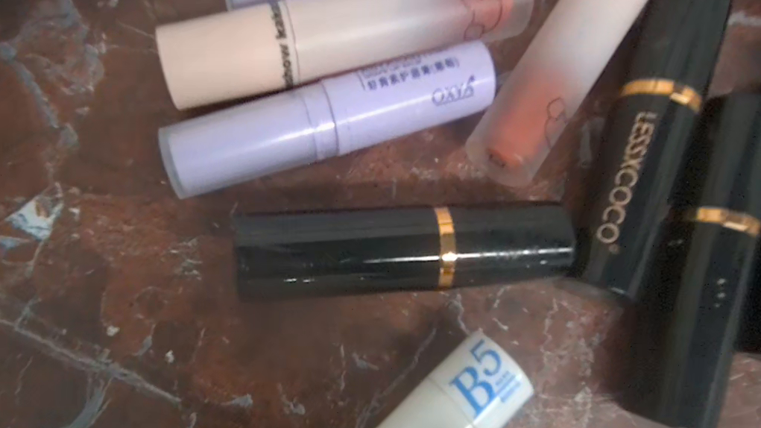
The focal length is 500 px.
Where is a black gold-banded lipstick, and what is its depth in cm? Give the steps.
Pixel: (398, 248)
Edges: (235, 258), (575, 238)
Size in the image = √((575 − 235)² + (258 − 238)²) = 341 px
Physical size ≈ 7.9 cm
Depth = focal length × physical size ÷ size in the image = 500 × 7.9 ÷ 341 = 11.6 cm
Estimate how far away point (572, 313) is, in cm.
13.5
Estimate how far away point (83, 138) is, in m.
0.129
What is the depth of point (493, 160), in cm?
12.7
